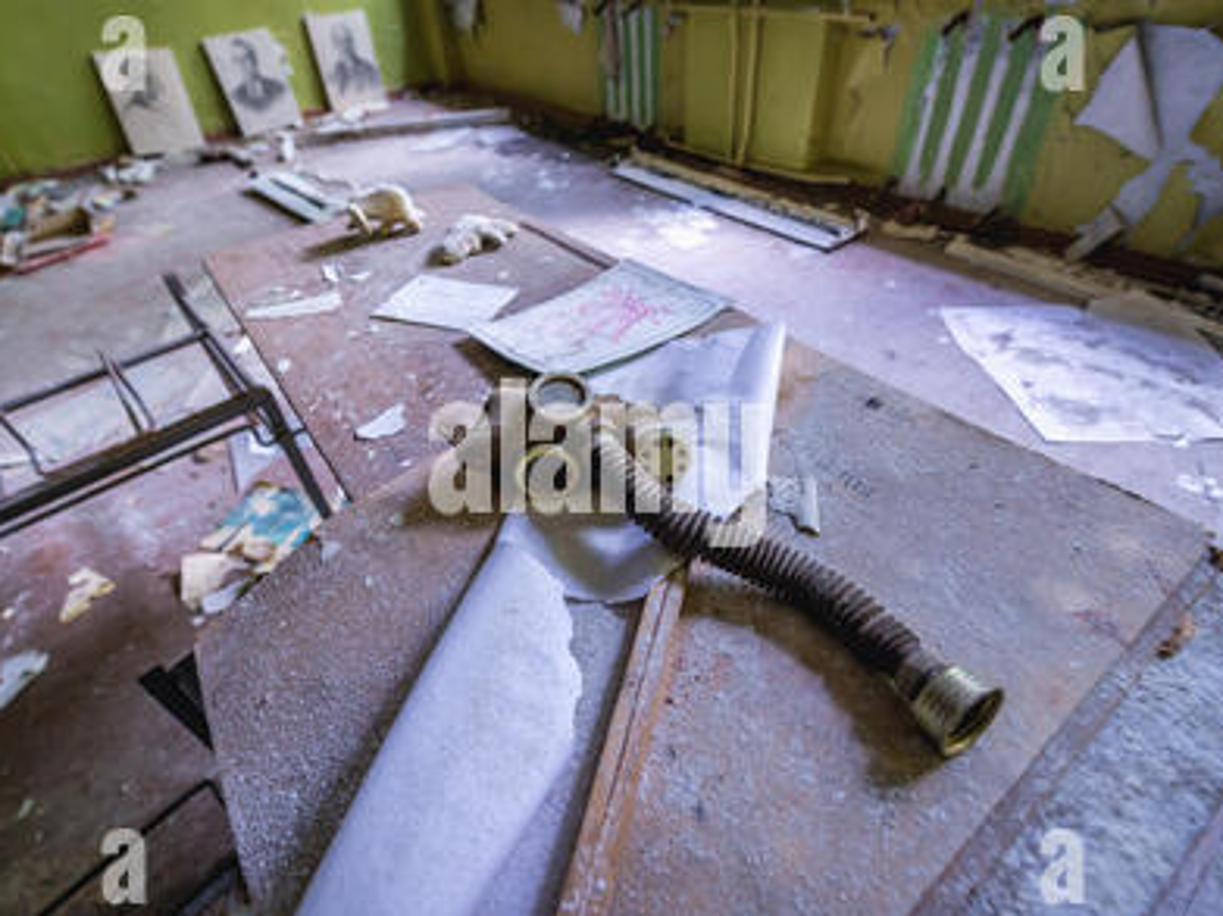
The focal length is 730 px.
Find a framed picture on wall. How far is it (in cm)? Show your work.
Pixel: (151, 104)
Endpoints: (114, 54), (186, 148)
Apparent size = sqrt((186 - 114)^2 + (148 - 54)^2) = 118 px
Real size ≈ 53.5 cm
Depth = focal length * real size / apparent size = 730 * 53.5 / 118 = 331.0 cm
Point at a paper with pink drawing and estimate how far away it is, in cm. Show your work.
Pixel: (602, 320)
Endpoints: (486, 345), (724, 298)
Apparent size = sqrt((724 - 486)^2 + (345 - 298)^2) = 243 px
Real size ≈ 32.8 cm
Depth = focal length * real size / apparent size = 730 * 32.8 / 243 = 98.5 cm
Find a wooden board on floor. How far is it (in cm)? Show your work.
Pixel: (708, 651)
Endpoints: (276, 576), (1093, 689)
Apparent size = sqrt((1093 - 276)^2 + (689 - 576)^2) = 825 px
Real size ≈ 73.8 cm
Depth = focal length * real size / apparent size = 730 * 73.8 / 825 = 65.3 cm
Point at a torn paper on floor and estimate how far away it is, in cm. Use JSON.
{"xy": [455, 767], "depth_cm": 59.5}
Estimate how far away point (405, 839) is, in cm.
56.8
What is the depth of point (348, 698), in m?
0.65
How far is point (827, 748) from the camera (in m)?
0.60
